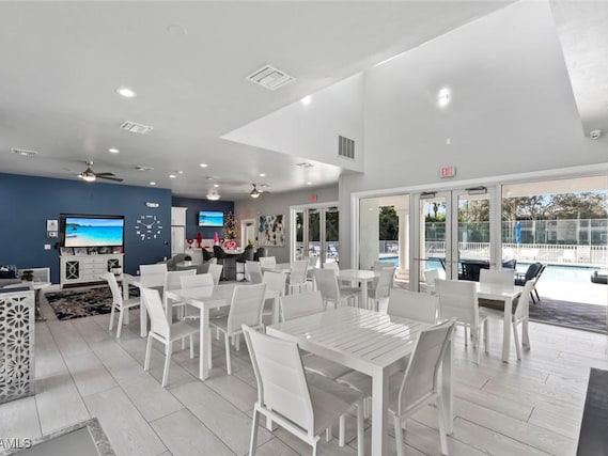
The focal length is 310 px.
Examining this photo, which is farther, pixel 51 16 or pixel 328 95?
pixel 328 95

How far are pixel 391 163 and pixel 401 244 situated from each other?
1681 mm

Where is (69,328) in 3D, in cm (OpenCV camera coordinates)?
(-335, 144, 443)

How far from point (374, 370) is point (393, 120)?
5929 mm

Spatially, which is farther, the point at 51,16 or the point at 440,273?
the point at 440,273

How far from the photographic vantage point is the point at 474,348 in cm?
353

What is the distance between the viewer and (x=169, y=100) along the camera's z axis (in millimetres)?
3320

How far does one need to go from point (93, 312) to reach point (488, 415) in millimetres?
5805

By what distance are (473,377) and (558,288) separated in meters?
3.73

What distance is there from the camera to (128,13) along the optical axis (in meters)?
1.96

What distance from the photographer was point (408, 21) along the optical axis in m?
2.06

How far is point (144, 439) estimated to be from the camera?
6.70 feet

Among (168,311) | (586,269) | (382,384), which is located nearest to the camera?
(382,384)

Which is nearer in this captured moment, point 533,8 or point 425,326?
point 425,326

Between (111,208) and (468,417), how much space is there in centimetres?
923

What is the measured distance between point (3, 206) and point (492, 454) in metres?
9.71

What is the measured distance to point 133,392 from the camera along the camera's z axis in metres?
2.62

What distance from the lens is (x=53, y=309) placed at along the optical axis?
219 inches

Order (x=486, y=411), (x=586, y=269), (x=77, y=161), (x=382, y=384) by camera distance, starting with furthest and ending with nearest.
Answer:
(x=77, y=161)
(x=586, y=269)
(x=486, y=411)
(x=382, y=384)

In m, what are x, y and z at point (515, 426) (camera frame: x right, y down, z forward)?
(1.48, 1.39, 2.21)

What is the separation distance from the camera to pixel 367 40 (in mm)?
2261

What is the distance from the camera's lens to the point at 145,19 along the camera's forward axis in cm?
203

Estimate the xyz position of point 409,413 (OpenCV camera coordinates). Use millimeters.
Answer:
(571, 1005, 1704)
